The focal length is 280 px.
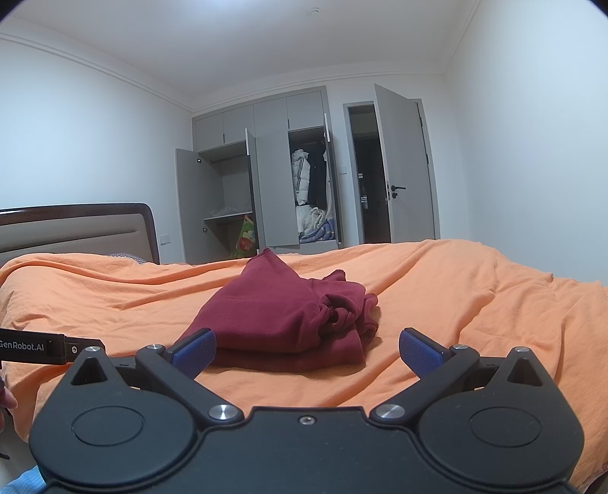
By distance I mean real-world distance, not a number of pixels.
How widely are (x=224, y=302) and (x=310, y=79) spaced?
10.613 feet

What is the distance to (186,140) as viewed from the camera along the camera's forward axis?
303.4 cm

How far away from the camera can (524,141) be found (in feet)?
4.567

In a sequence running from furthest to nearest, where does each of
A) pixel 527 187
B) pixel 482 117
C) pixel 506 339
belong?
pixel 482 117, pixel 527 187, pixel 506 339

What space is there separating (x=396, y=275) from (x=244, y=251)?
3.025 m

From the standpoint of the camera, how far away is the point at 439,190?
9.112 ft

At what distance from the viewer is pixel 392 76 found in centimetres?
262.6

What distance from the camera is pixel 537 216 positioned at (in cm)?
143.0

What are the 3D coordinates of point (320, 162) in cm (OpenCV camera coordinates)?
(15.5, -112.8, 311.6)

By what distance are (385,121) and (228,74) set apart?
1.836 meters

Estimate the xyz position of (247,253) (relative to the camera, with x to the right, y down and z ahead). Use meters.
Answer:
(-0.728, -0.094, 3.427)

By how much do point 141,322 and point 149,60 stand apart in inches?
112.28

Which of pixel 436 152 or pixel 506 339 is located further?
pixel 436 152

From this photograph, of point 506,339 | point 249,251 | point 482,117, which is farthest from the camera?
point 249,251

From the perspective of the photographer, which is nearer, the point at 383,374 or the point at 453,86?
the point at 383,374

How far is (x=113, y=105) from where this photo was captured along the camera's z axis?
72.67 inches

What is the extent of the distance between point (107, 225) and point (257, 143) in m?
1.932

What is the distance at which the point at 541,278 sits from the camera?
376mm

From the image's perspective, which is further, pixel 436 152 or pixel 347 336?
pixel 436 152

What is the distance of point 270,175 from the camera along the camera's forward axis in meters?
3.086

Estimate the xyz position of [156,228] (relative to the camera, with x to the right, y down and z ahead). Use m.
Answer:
(-1.517, -0.332, 2.583)

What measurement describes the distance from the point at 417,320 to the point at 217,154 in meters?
3.614

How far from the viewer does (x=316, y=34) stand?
205.6cm
